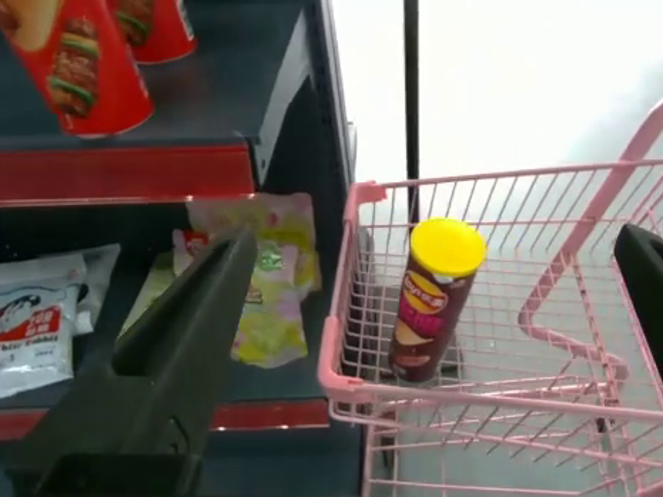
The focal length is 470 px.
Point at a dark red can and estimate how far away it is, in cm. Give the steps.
Location: (62, 33)
Edge pixels: (34, 80), (118, 27)
Size in the image = √((118 − 34)² + (80 − 27)²) = 99 px
True size ≈ 6.8 cm
Distance = focal length × true size / size in the image = 470 × 6.8 / 99 = 32.3 cm
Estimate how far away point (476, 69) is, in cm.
245.9
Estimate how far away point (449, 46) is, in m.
2.605
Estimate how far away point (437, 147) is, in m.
2.060
